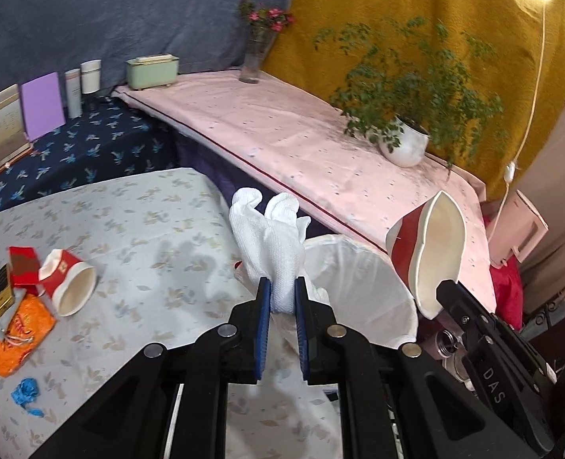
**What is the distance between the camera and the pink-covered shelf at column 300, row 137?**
25.3 in

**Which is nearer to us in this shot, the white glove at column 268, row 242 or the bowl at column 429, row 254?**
the white glove

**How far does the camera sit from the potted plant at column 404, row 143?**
25.0 in

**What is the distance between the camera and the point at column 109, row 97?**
27.4 in

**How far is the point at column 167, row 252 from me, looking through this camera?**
13.3 in

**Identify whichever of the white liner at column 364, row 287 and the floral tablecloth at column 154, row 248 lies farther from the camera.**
the white liner

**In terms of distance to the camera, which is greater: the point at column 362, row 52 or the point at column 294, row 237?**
the point at column 362, row 52

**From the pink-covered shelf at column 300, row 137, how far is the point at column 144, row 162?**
20.8 in

